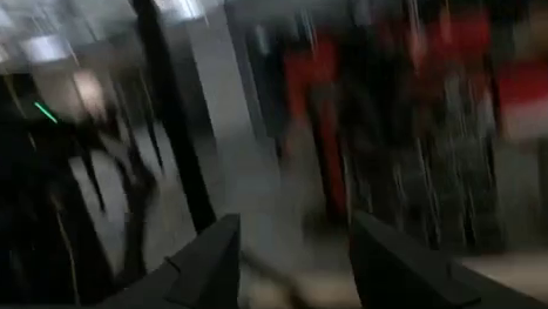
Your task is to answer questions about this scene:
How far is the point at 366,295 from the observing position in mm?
93

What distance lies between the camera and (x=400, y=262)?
0.247ft

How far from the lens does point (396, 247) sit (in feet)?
0.268

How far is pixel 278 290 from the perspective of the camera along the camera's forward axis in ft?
2.921

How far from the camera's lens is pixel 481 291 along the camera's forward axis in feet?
0.207

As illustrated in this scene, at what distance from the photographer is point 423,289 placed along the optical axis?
6.7cm

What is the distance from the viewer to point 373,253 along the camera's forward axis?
0.087m

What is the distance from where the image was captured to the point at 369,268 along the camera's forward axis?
91 mm
